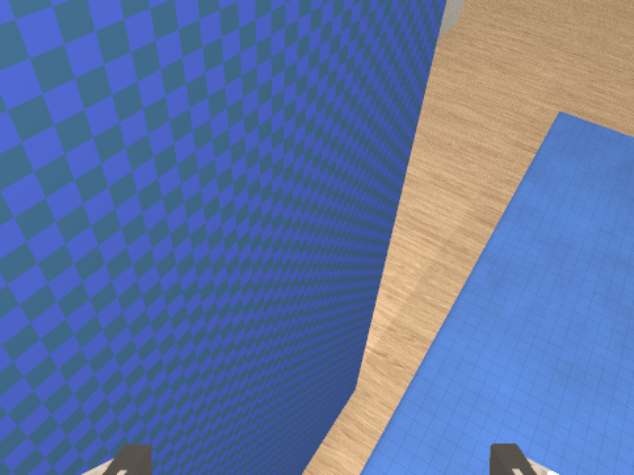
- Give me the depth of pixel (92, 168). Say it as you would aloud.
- Twenty-three centimetres.
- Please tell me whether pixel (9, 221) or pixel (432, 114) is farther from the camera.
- Pixel (432, 114).
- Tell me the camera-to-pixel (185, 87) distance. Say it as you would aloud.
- Twenty-six centimetres.
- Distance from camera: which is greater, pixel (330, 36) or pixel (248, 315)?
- Pixel (248, 315).
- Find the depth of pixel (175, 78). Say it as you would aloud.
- Twenty-five centimetres.
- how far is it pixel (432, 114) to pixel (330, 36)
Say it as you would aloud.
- One hundred seventy-four centimetres.
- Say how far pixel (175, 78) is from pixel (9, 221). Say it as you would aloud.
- Ten centimetres.
